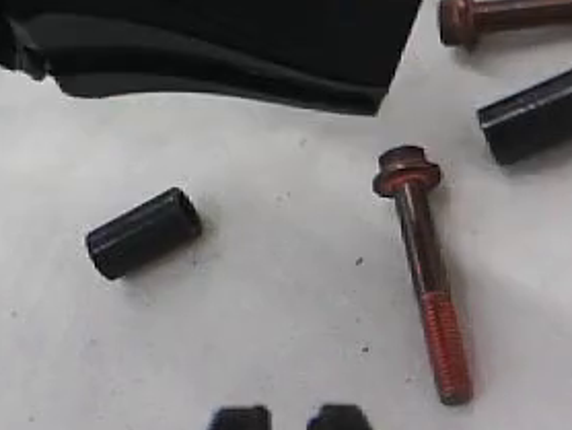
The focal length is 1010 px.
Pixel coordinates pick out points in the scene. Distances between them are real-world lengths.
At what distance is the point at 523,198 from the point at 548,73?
4.2cm

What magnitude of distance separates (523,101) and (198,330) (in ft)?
0.396

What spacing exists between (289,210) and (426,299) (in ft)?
0.201

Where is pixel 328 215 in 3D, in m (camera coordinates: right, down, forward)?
(0.013, 0.000, 0.314)

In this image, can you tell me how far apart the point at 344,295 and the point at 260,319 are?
2.8cm

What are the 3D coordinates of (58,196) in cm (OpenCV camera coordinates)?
(-8.2, -0.7, 36.3)

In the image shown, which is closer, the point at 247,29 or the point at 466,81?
the point at 247,29

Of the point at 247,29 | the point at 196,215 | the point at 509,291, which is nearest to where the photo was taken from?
the point at 247,29

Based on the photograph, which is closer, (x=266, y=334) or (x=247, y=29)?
(x=247, y=29)

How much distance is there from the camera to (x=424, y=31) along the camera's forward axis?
0.327m

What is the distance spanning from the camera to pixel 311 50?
20.3cm

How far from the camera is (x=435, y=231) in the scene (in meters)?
0.290

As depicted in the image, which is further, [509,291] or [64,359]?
[64,359]

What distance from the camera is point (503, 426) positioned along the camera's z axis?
26.6 cm

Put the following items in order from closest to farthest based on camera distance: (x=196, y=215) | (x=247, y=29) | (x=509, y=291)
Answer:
(x=247, y=29) → (x=509, y=291) → (x=196, y=215)

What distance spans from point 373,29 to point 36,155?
0.203 metres

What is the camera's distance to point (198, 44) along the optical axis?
200 mm

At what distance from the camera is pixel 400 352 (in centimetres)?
28.6

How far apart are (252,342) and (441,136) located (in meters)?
0.086

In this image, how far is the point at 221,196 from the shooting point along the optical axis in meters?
0.333

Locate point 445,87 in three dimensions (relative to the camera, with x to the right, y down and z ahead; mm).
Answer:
(50, -40, 316)

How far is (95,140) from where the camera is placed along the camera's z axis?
366 mm

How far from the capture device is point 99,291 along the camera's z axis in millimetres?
338
